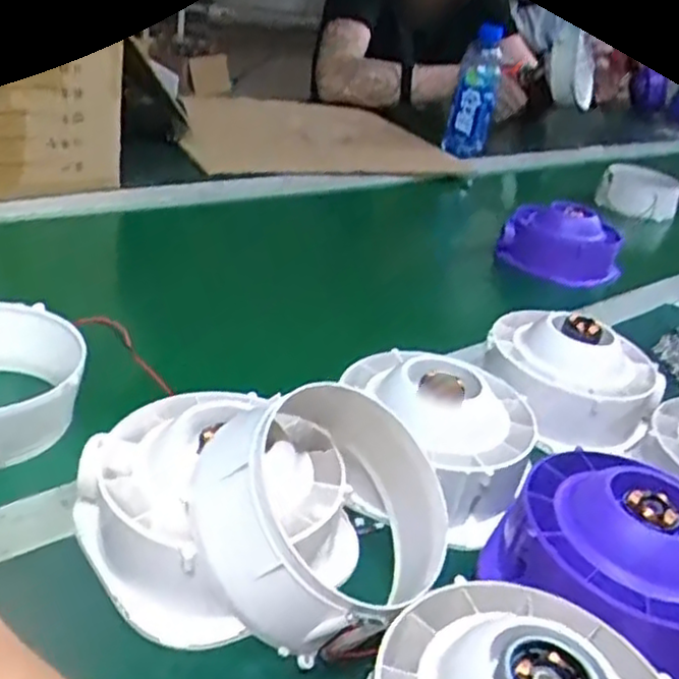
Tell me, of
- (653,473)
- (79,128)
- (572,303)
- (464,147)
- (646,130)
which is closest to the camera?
(653,473)

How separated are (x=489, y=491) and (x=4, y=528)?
27.0 cm

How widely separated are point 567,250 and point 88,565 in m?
0.635

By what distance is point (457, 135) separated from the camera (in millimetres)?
1230

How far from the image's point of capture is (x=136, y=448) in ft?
1.285

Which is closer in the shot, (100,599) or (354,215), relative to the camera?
(100,599)

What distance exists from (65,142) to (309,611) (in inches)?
24.28

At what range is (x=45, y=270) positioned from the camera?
80.8 cm

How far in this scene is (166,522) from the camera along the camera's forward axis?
348mm

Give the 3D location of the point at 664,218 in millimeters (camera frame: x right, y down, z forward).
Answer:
(484, -181, 1102)

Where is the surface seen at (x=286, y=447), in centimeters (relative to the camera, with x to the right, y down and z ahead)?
(-2.8, 5.7, 39.2)

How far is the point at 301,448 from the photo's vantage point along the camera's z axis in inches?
16.23

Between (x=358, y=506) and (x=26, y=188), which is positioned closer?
(x=358, y=506)

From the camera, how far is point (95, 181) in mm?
797

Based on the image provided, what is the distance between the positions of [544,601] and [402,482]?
9.5cm

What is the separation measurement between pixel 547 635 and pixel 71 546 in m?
0.240

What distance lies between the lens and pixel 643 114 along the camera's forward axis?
1884mm

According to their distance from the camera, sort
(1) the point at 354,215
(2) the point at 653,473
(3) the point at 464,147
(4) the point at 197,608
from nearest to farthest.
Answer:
(4) the point at 197,608 → (2) the point at 653,473 → (3) the point at 464,147 → (1) the point at 354,215

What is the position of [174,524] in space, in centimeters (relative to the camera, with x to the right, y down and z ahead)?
(-7.7, 8.7, 34.5)

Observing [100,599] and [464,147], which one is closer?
[100,599]

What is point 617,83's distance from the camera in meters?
1.925

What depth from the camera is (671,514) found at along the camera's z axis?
1.264 feet

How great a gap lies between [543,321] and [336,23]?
3.513 feet
